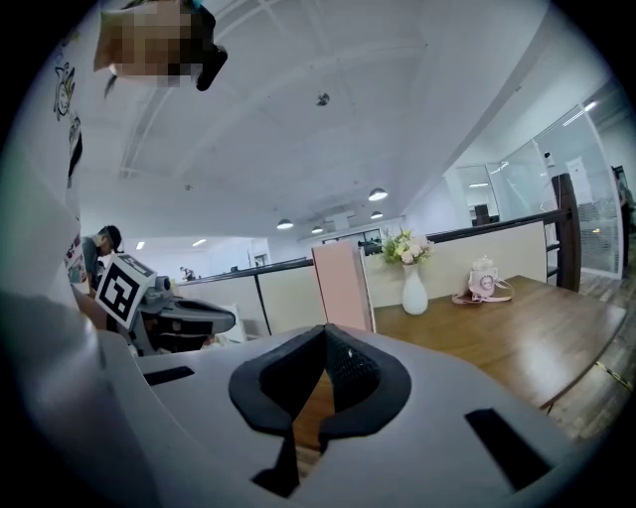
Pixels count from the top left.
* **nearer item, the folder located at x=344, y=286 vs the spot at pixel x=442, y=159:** folder located at x=344, y=286
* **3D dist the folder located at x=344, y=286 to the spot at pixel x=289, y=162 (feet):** 12.8
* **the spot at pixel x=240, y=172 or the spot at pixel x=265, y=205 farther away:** spot at pixel x=265, y=205
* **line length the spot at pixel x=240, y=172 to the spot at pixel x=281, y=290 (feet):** 12.3
